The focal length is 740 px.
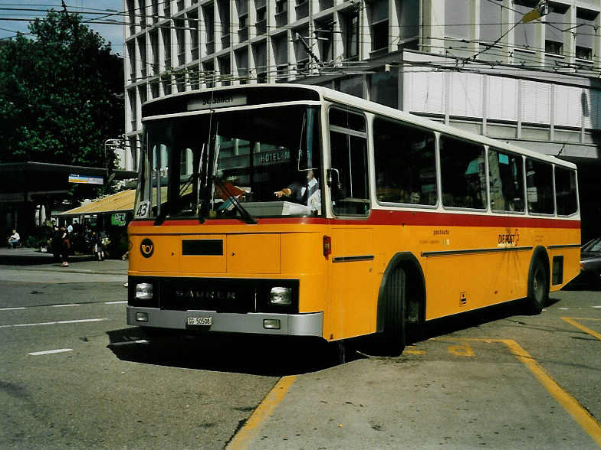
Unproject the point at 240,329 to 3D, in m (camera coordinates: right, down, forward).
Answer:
(-0.58, 1.00, 7.13)

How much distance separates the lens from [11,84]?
128 feet

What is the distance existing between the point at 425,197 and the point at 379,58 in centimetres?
1816

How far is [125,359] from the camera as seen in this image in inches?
326

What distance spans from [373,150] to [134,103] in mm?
47410

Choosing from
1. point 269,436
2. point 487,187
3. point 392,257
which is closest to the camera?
point 269,436

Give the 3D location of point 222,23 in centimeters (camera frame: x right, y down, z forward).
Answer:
(-438, -1139, 4202)

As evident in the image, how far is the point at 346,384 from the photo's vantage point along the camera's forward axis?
6.93m

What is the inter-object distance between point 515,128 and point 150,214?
877 inches

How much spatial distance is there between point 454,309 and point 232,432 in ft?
17.9

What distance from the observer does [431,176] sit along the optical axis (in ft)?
31.0

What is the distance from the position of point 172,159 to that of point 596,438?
4.89 meters

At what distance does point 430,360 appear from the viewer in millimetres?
8227

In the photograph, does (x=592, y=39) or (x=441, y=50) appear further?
(x=592, y=39)

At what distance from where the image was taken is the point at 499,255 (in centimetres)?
1165

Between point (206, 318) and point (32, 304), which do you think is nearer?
point (206, 318)

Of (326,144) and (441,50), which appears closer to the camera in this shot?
(326,144)

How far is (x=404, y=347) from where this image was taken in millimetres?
8653

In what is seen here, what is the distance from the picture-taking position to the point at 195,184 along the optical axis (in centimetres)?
763

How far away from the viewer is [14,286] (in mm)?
19013

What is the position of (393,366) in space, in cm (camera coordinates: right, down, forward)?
(99, 150, 786)

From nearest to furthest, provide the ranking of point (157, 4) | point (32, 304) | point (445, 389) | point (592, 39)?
point (445, 389) → point (32, 304) → point (592, 39) → point (157, 4)

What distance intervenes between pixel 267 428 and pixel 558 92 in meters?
26.3
